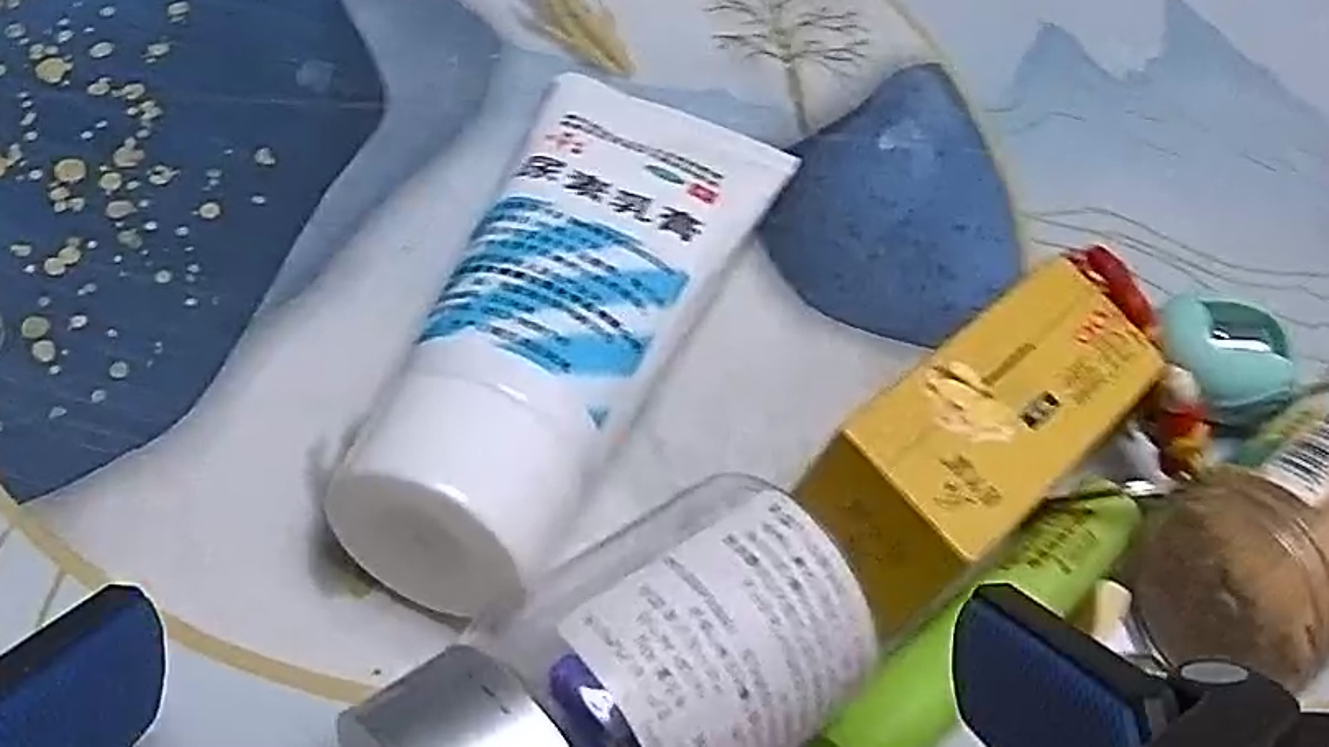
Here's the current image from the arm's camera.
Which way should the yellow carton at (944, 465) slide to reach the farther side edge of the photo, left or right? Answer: Left.
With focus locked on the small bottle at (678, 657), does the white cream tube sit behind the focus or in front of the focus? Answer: Behind the focus.
